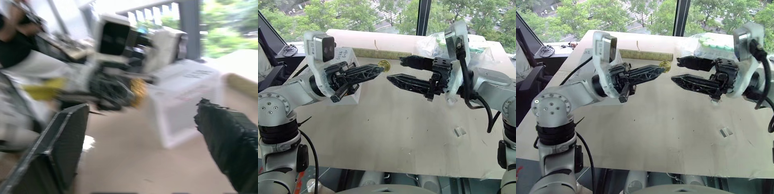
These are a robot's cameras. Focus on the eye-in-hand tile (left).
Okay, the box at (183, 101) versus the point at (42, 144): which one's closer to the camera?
point at (42, 144)
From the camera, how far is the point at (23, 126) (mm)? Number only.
361
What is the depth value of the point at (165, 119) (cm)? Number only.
33.3
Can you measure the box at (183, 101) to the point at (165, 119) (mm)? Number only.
52
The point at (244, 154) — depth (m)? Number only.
0.063
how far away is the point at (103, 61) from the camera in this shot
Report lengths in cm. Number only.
20.7
